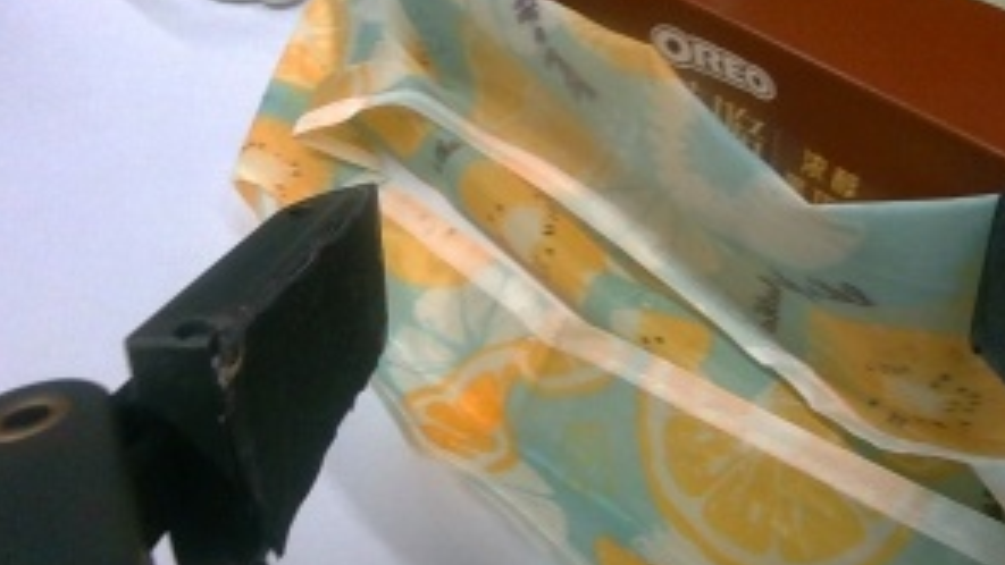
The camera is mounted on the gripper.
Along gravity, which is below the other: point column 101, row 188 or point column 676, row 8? Point column 101, row 188.
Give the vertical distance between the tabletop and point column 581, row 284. ~1.8 centimeters.
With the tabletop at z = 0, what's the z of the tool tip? ~6.3 centimeters.
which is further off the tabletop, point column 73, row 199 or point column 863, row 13 Point column 863, row 13.
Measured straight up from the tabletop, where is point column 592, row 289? ~1.8 centimeters.
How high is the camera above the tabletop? ~14.4 centimeters.
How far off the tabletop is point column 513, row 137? ~2.4 centimeters.
